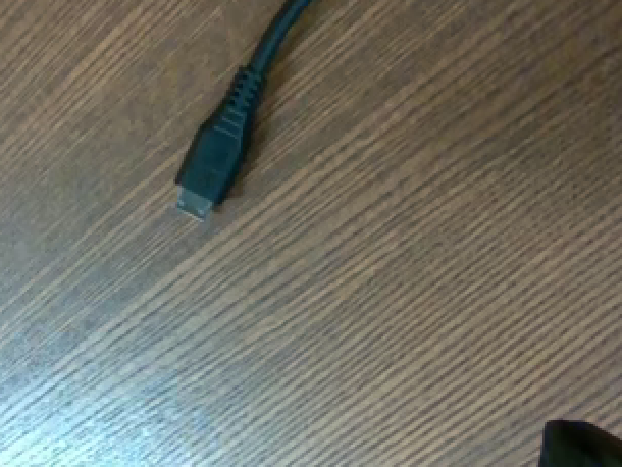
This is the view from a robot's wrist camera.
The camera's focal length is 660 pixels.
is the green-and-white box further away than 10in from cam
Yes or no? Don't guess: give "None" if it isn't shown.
None
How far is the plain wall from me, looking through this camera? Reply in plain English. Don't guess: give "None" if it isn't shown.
None
